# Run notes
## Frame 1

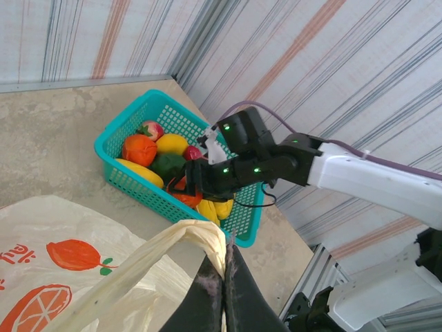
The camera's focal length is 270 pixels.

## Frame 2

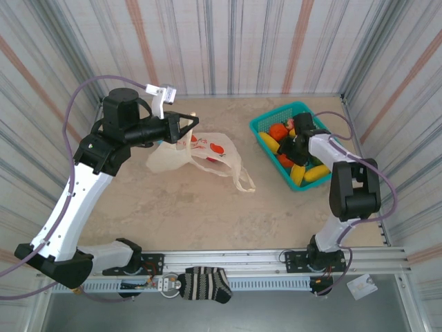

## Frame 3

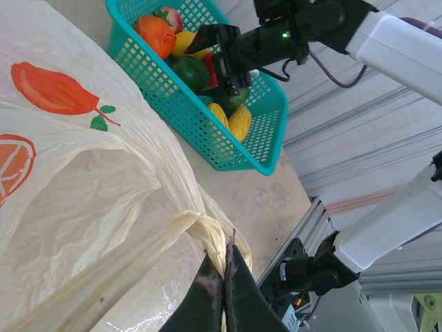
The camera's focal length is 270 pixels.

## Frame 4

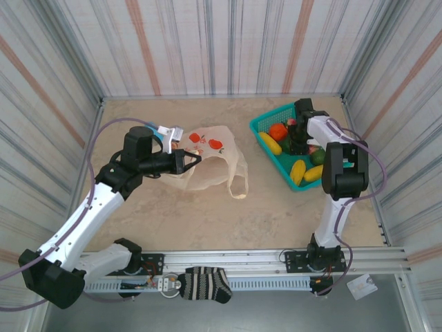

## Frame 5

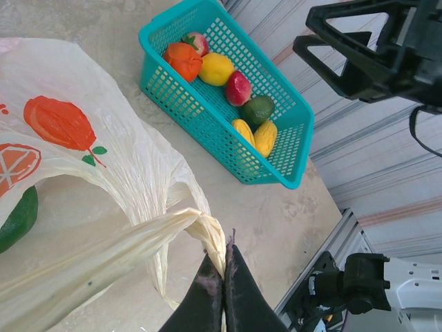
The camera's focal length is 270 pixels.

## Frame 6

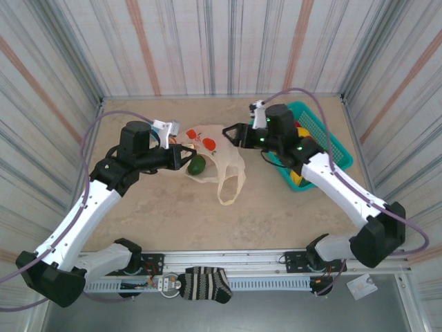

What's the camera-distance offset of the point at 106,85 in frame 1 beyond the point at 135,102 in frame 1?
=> Estimated 13.8 cm.
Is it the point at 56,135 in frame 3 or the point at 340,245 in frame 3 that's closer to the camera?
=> The point at 56,135 in frame 3 is the nearer one.
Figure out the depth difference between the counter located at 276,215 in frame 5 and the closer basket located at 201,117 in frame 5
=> It's 12.8 cm farther away.
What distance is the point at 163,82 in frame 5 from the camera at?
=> Depth: 41.7 cm.
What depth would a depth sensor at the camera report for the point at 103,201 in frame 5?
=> Roughly 35.9 cm from the viewpoint.
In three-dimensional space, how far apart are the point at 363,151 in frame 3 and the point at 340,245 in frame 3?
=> Around 34.1 cm, point to point.
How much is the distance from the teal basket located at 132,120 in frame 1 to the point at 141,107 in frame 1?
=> 3.9 cm
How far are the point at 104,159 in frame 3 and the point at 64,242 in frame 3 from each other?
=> Just about 11.2 cm.
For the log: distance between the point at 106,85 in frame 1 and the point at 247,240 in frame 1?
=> About 53.7 cm apart.
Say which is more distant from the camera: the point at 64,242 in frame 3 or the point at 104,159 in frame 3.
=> That's the point at 104,159 in frame 3.
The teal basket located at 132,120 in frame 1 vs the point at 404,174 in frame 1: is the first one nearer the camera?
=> No
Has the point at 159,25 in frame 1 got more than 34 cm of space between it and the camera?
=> Yes
